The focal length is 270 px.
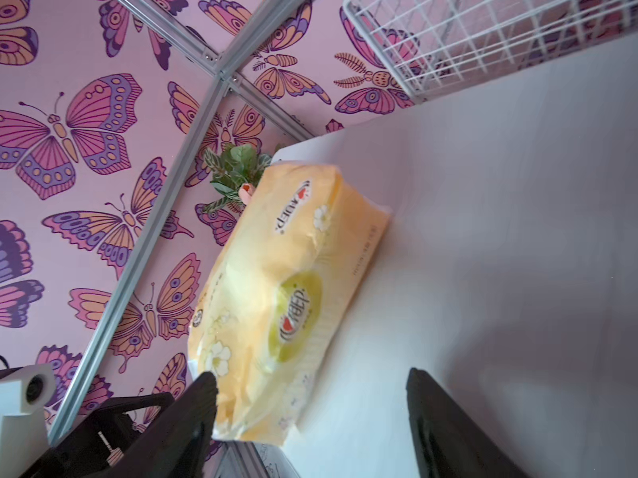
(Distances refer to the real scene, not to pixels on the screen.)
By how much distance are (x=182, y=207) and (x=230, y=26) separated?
351mm

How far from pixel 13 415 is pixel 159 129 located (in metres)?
0.501

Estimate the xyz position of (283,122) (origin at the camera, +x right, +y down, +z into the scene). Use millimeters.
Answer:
(-92, -280, 688)

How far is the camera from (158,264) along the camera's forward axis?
59.1 cm

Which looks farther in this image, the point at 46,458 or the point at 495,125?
the point at 46,458

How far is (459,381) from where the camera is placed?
98 mm

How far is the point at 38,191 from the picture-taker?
465 millimetres

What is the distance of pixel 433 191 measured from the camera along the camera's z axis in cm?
13.4

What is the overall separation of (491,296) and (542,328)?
1.7cm

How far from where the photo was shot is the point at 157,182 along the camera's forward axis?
1.854 feet

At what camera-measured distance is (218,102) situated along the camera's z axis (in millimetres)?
584

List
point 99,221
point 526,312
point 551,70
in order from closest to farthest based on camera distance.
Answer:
1. point 526,312
2. point 551,70
3. point 99,221

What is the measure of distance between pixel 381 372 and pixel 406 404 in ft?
0.051

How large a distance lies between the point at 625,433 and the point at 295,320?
0.100 metres

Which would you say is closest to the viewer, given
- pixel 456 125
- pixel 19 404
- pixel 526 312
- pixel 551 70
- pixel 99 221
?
pixel 526 312

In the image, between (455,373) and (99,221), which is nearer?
(455,373)

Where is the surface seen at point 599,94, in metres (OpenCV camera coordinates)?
(0.098, -0.047, 0.095)

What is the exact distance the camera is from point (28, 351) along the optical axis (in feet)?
1.608

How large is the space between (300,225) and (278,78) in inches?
21.41

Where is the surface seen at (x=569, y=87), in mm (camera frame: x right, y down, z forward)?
(95, -54, 104)

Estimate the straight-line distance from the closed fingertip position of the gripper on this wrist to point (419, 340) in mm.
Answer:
48

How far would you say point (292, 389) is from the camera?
0.131 m

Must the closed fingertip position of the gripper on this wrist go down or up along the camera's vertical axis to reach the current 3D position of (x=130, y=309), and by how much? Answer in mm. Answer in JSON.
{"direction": "down", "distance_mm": 92}

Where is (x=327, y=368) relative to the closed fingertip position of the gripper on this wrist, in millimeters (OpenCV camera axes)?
(6, 15, 48)

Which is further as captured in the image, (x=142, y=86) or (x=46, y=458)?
(x=142, y=86)

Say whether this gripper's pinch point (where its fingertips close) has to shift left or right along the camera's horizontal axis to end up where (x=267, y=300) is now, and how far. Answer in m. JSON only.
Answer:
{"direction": "left", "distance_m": 0.023}

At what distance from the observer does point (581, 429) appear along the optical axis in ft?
0.236
